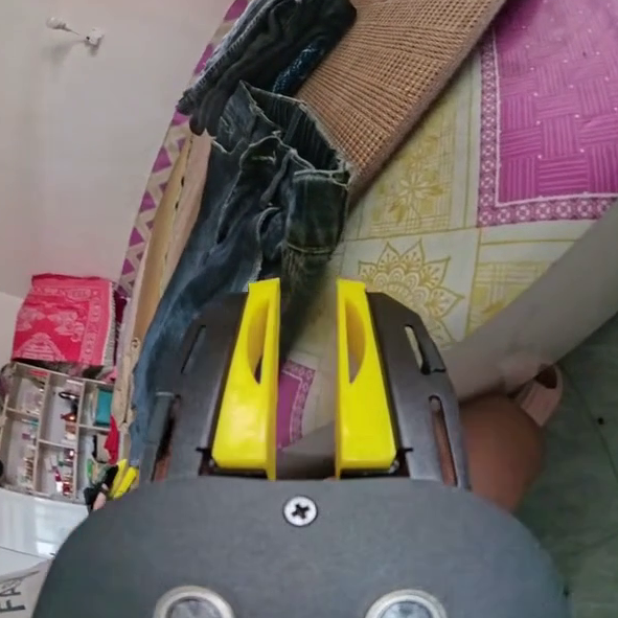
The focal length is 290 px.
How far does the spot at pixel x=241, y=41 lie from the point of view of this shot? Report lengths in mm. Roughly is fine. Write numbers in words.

three hundred forty-five millimetres

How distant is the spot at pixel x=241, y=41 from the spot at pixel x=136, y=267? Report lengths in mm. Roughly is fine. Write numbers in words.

two thousand nine hundred fifty-four millimetres

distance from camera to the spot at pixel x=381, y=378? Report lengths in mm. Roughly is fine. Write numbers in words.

seventy-nine millimetres

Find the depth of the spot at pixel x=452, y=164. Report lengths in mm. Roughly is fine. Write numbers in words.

one hundred forty-one millimetres

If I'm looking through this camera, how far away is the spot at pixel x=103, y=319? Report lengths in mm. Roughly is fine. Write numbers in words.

two thousand six hundred twenty-six millimetres

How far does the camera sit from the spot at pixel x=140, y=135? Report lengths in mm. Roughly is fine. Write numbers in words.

one thousand seven hundred sixty millimetres

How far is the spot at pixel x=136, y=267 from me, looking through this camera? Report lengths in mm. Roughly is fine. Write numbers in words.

two thousand seven hundred sixty-eight millimetres

